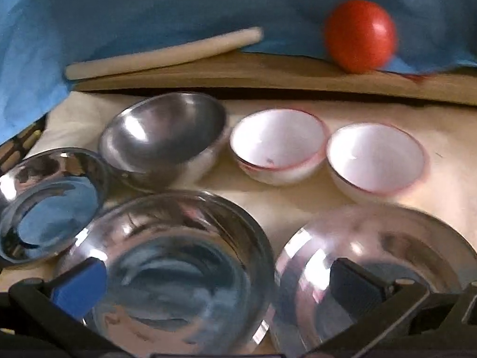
Could you estimate how far the steel bowl at column 165, row 141 is from the camera? In cm, please. Number only.

33.7

Looking at the picture, what's the actual width of the steel bowl at column 165, row 141? In cm, please. Number only.

11.4

Could you check which is nearer to the camera, the red tomato or the wooden board?

red tomato

How far off is the red tomato at column 358, row 31 from the wooden board at column 235, row 69? In cm, please. Number only.

13.1

